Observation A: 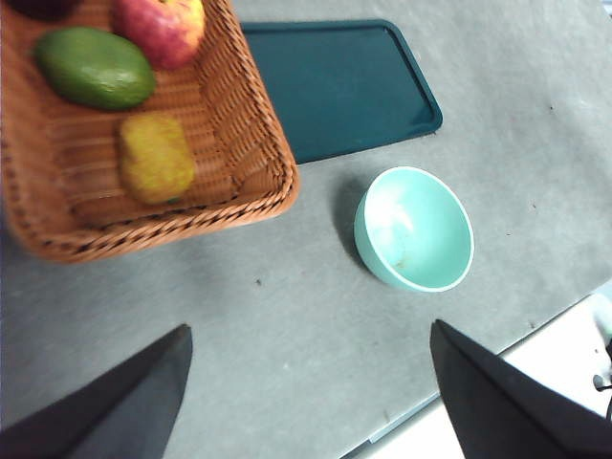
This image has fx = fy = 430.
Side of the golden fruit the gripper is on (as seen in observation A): right
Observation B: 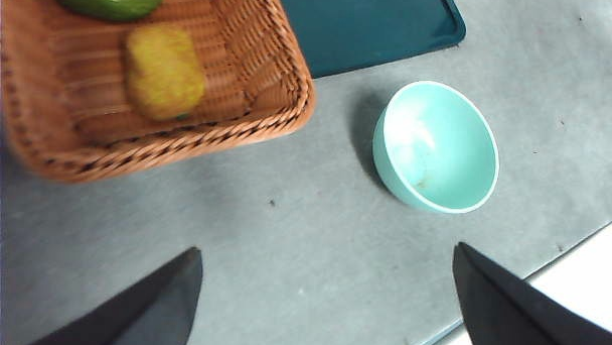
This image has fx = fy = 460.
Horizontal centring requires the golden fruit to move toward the right.
